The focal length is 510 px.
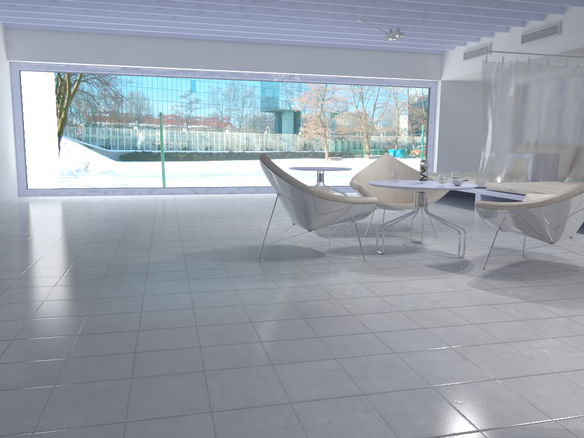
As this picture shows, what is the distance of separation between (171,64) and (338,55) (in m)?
2.74

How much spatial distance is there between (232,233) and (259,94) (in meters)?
5.93

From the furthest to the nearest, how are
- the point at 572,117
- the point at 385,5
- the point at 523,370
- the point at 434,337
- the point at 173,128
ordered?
the point at 173,128
the point at 572,117
the point at 385,5
the point at 434,337
the point at 523,370

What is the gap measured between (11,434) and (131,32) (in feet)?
24.0

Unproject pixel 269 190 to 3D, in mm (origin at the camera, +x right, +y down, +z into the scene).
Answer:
(-387, -495, 8688)

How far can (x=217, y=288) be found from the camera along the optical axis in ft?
9.51

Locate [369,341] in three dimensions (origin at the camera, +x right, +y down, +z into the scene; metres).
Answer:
(0.33, 0.52, 2.13)

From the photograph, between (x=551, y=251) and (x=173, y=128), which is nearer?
(x=551, y=251)

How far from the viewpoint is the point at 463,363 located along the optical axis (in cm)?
193

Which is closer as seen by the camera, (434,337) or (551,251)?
(434,337)

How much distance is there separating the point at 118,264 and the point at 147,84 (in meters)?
6.87

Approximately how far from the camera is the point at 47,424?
1477 mm

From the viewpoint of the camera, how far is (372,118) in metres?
10.7

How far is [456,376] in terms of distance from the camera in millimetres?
1811

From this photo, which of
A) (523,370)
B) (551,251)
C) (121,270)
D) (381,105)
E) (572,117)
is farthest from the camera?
(381,105)

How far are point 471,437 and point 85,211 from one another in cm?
566

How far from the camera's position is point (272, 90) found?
1009 cm

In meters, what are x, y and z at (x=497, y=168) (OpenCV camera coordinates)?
(2.58, -0.63, 6.36)

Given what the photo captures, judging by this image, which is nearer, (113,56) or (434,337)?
(434,337)

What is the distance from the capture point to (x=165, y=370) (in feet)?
6.02

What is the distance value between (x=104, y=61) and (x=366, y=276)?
20.3 ft

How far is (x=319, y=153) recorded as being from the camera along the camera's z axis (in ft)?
34.5

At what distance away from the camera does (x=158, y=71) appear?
7982 millimetres
